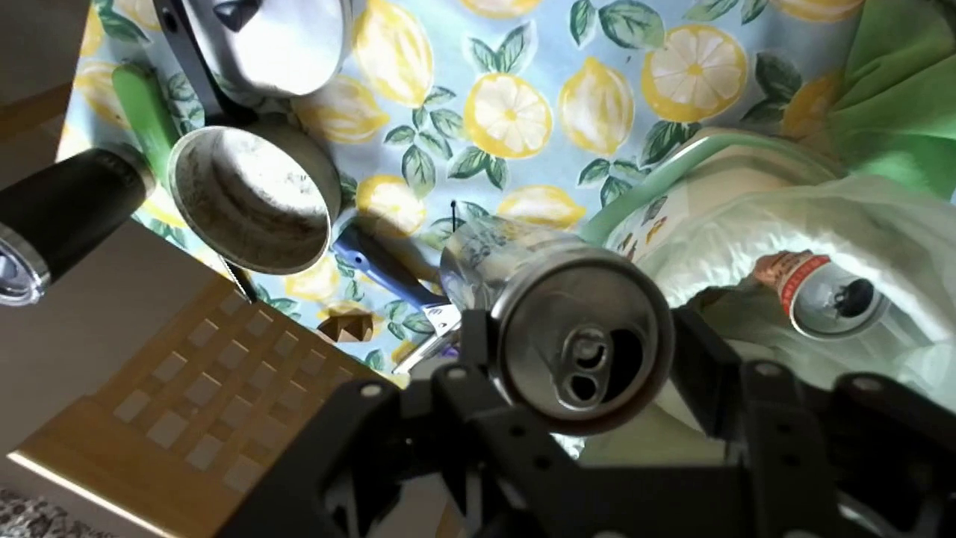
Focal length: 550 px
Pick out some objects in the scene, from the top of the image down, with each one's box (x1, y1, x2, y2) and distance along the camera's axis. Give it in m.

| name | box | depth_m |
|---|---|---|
| green cloth | [828, 0, 956, 200] | 0.380 |
| metal saucepan | [155, 0, 341, 274] | 0.580 |
| metal saucepan | [184, 0, 353, 97] | 0.454 |
| green handled utensil | [112, 64, 258, 303] | 0.508 |
| wooden chair | [0, 83, 72, 142] | 1.148 |
| white plastic bag | [639, 176, 956, 409] | 0.263 |
| wooden chair | [8, 279, 381, 538] | 0.742 |

